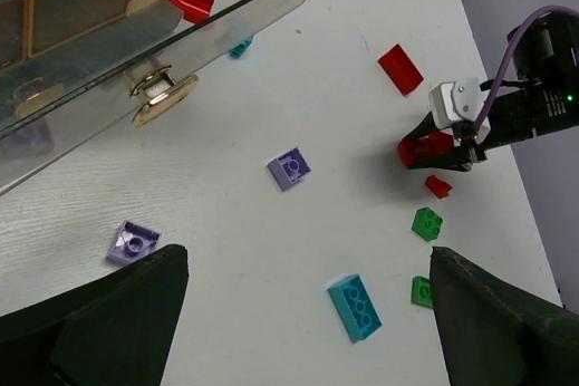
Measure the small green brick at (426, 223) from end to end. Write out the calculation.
Real span ≈ 3.9 cm
Edge pixels: (415, 215), (439, 233)
Span in the image = √((439 − 415)² + (233 − 215)²) = 30 px
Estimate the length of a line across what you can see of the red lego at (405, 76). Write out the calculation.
Real span ≈ 6.2 cm
Edge pixels: (388, 53), (415, 89)
Span in the image = √((415 − 388)² + (89 − 53)²) = 45 px
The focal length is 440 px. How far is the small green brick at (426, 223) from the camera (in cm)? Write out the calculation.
Distance from the camera = focal length × real span ÷ span in the image = 440 × 3.9 ÷ 30 = 57.2 cm
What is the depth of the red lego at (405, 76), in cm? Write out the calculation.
Distance from the camera = focal length × real span ÷ span in the image = 440 × 6.2 ÷ 45 = 60.6 cm
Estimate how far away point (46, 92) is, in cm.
33.3
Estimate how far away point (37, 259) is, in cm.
33.7
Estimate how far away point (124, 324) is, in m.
0.10
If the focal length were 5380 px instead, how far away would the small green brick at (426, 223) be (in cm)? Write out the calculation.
Distance from the camera = focal length × real span ÷ span in the image = 5380 × 3.9 ÷ 30 = 699.4 cm
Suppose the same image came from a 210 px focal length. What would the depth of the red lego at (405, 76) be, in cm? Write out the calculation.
Distance from the camera = focal length × real span ÷ span in the image = 210 × 6.2 ÷ 45 = 28.9 cm
